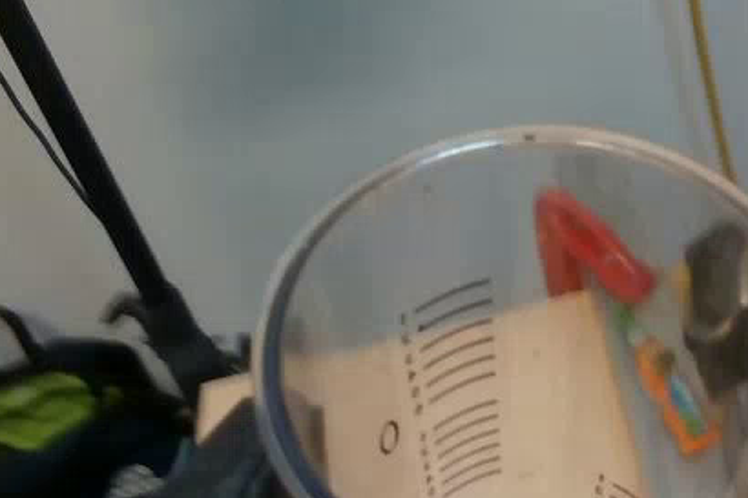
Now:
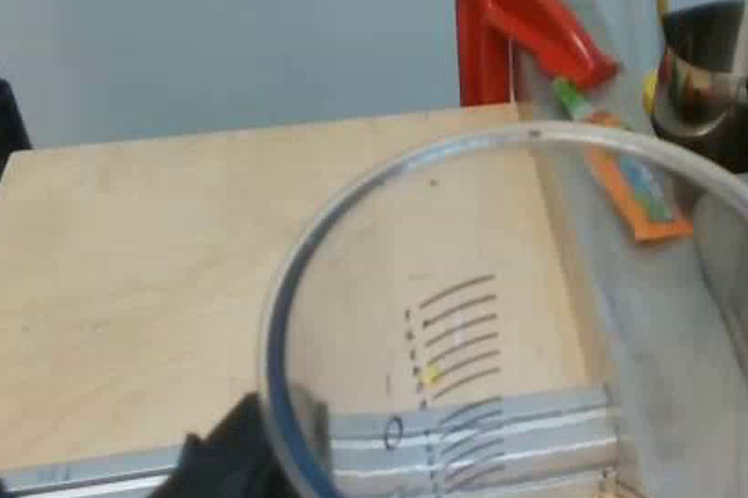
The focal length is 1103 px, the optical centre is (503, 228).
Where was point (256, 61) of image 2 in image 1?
[359, 186]
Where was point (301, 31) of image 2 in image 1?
[395, 157]
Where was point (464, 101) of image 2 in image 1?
[549, 294]
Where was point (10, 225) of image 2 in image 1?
hidden
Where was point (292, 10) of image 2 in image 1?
[385, 141]
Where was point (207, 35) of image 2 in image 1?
[315, 172]
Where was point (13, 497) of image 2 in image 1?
out of view
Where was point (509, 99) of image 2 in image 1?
[585, 291]
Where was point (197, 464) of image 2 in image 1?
on the gripper
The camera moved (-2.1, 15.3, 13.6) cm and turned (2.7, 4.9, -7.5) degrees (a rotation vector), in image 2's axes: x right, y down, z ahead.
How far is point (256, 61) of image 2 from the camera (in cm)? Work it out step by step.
Match in image 1: (359, 186)
Lens distortion: small
With the camera's turn undone = (359, 186) rotated by (-2.7, -4.9, 7.5) degrees = (266, 213)
Parallax in y = 213 - 61 = 152 px
Pixels from centre = 213 - 228 = -15 px
Depth = (focal length × move down - pixels from centre × move ahead) / parallax = (1103 × 15.3 - (-15) × 13.6) / 152 = (16875.9 - (-204)) / 152 = 17079.9 / 152 = 112.4 cm
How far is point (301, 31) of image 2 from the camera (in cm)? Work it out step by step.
Match in image 1: (395, 157)
Lens distortion: small
With the camera's turn undone = (395, 157) rotated by (-2.7, -4.9, 7.5) degrees = (306, 189)
Parallax in y = 189 - 31 = 158 px
Pixels from centre = 189 - 228 = -39 px
Depth = (focal length × move down - pixels from centre × move ahead) / parallax = (1103 × 15.3 - (-39) × 13.6) / 158 = (16875.9 - (-530.4)) / 158 = 17406.3 / 158 = 110.2 cm
